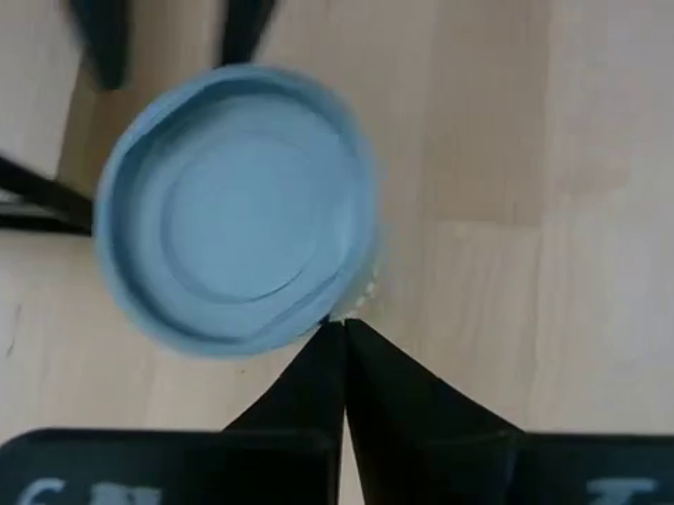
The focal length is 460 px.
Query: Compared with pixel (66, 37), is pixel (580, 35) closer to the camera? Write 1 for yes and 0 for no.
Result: 0
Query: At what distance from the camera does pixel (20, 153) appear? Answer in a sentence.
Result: Pixel (20, 153) lies at roughly 0.149 m from the camera.
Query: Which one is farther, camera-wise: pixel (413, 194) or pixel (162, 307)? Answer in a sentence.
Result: In this photo, of pixel (413, 194) and pixel (162, 307), the more distant one is pixel (413, 194).
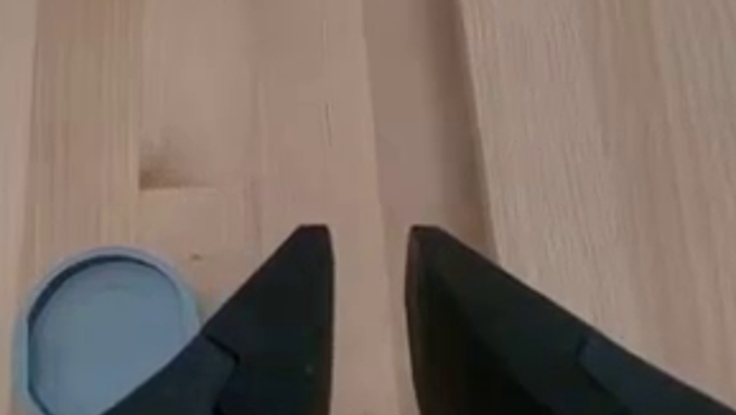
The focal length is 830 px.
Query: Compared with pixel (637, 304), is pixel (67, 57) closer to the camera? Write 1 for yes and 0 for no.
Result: 0
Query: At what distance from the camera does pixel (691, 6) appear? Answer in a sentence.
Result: Pixel (691, 6) lies at roughly 0.282 m from the camera.
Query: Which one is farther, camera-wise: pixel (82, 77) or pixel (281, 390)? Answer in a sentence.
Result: In this photo, of pixel (82, 77) and pixel (281, 390), the more distant one is pixel (82, 77).
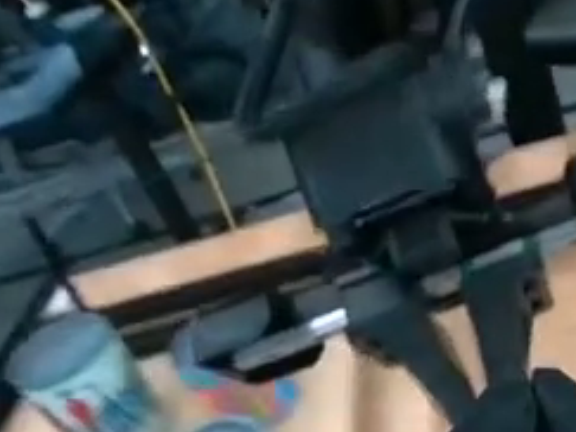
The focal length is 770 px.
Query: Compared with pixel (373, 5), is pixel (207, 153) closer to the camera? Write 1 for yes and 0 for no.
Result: 0
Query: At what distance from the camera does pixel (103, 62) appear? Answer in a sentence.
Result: Pixel (103, 62) lies at roughly 2.223 m from the camera.
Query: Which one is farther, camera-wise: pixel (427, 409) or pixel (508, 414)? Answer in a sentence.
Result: In this photo, of pixel (427, 409) and pixel (508, 414), the more distant one is pixel (427, 409).
